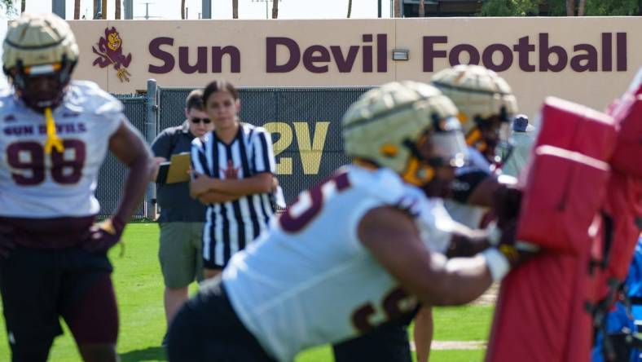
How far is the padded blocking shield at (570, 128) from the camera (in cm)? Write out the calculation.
Opposite edges: (539, 122), (615, 136)
True size: about 23.6 cm
Size in pixels = sqrt((615 - 539)^2 + (136 - 122)^2) = 77 px
Focal length: about 2420 px
Depth = focal length * true size / size in pixels = 2420 * 23.6 / 77 = 741.7 cm
